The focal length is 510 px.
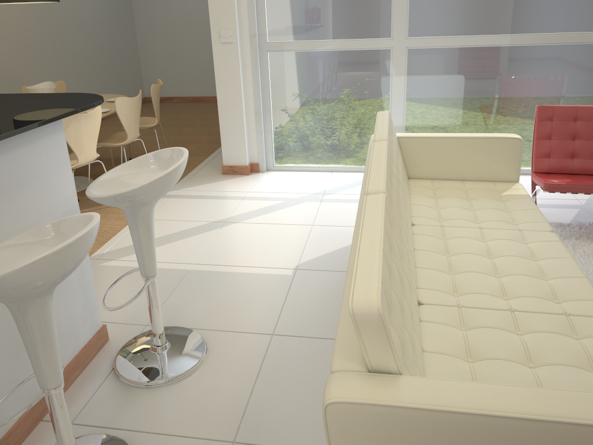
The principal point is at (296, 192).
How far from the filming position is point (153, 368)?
2.36 metres

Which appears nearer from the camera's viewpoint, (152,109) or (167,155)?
(167,155)

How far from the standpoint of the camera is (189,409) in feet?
7.13

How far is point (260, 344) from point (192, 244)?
132cm

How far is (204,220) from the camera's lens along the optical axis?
4109mm

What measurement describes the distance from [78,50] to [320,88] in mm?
4439

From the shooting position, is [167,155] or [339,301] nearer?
[167,155]

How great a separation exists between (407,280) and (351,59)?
10.8 ft

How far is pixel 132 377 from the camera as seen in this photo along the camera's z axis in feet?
7.65

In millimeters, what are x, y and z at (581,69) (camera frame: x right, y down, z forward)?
(2481, -1069, 4460)

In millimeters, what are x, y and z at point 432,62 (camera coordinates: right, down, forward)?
(1238, -1174, 4654)

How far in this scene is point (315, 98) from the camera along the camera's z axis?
496 centimetres

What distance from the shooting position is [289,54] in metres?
4.86

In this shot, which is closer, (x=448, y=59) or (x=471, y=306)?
(x=471, y=306)

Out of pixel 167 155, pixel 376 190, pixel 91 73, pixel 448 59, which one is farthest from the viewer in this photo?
pixel 91 73

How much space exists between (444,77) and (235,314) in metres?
3.04

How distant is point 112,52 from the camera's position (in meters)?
8.42

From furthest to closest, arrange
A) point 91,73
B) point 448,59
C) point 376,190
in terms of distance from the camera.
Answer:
1. point 91,73
2. point 448,59
3. point 376,190

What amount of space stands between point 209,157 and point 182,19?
13.8 ft

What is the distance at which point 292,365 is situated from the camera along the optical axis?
241cm

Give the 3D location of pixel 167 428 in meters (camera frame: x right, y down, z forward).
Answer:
(-0.52, 0.96, 2.08)

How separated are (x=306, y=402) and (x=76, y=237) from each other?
4.16ft

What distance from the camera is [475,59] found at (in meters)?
4.58
